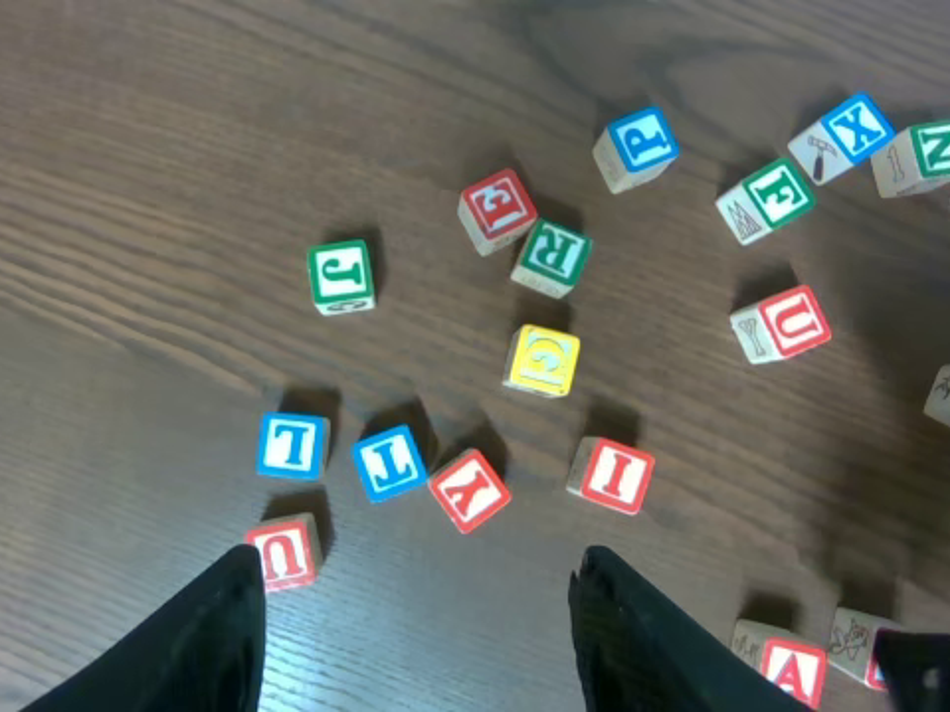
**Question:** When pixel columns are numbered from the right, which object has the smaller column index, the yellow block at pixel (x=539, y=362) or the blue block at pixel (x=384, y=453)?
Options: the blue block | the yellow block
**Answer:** the yellow block

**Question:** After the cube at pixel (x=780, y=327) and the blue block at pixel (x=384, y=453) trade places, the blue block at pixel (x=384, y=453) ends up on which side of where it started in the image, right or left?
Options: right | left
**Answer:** right

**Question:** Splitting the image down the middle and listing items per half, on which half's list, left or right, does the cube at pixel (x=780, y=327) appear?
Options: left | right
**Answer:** right

